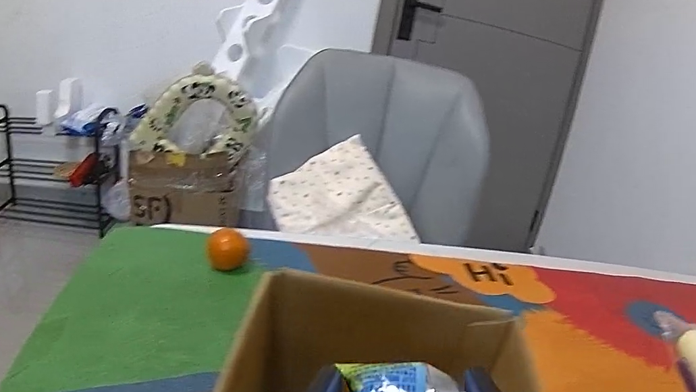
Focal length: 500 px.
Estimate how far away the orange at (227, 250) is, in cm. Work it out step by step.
Real size: about 4.3 cm
Endpoints: (227, 228), (227, 272)
Size in the image = 272 - 228 = 44 px
Distance = focal length * real size / size in the image = 500 * 4.3 / 44 = 48.9 cm
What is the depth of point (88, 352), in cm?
32.8
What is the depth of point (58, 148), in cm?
175.0
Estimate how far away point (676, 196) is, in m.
1.33
